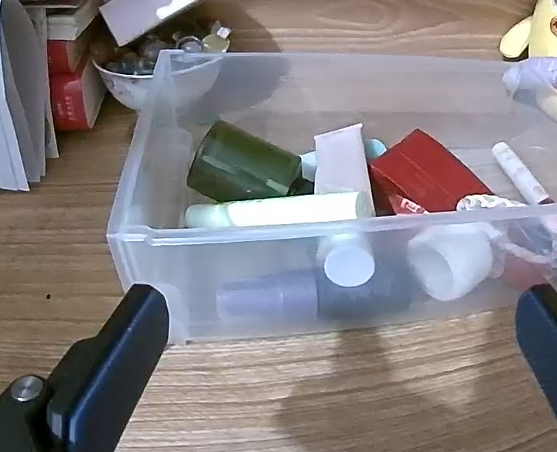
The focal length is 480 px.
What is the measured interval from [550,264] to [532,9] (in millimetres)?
336

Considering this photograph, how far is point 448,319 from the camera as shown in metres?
0.23

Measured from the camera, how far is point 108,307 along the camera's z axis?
0.23m

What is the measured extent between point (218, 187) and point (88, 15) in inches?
6.55

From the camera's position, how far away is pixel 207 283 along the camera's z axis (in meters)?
0.18

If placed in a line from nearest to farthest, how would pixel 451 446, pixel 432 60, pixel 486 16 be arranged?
pixel 451 446 → pixel 432 60 → pixel 486 16

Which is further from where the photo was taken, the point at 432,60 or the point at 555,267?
the point at 432,60

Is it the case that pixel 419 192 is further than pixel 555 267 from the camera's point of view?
Yes

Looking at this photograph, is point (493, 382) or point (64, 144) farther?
point (64, 144)

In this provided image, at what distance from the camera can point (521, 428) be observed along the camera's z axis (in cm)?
17.9

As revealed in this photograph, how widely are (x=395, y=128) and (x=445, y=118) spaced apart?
38 millimetres

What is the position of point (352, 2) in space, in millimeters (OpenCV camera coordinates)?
(63, -199, 388)

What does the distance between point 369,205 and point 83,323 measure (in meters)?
0.15

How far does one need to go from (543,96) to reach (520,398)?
204 millimetres

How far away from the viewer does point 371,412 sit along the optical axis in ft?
0.63

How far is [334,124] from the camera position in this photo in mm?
318

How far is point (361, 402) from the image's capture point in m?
0.20

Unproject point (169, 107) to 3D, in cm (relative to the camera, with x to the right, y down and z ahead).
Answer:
(-6.5, -6.7, 26.6)

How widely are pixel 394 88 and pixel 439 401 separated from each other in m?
0.20

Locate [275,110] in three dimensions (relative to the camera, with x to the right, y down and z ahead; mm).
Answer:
(-2, -75, 306)

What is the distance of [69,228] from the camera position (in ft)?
0.89

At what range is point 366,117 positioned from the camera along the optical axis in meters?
0.32

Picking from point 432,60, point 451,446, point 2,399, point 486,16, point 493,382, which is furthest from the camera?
point 486,16
